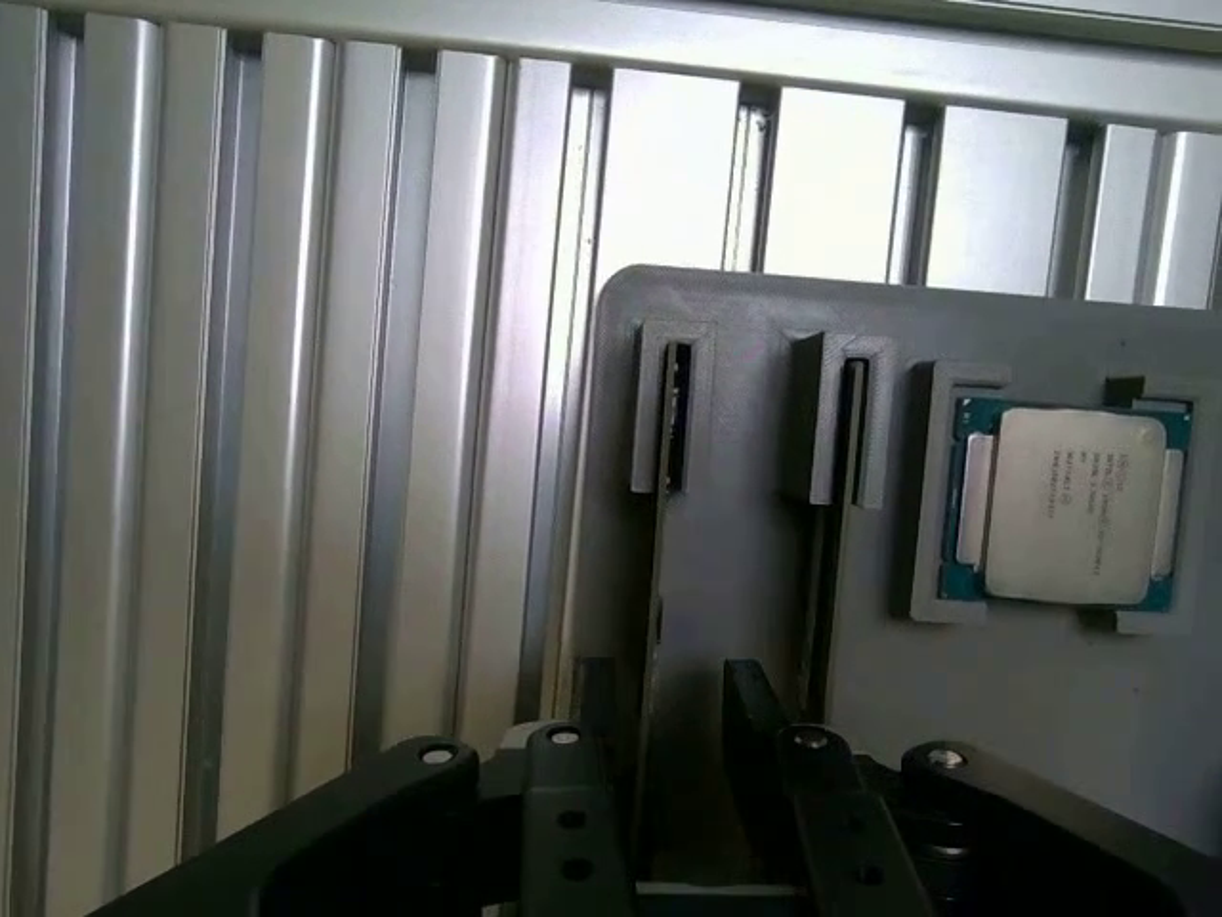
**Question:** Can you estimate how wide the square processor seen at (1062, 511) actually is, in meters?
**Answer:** 0.051 meters

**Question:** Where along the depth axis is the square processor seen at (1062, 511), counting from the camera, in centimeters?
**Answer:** 16.1 centimeters

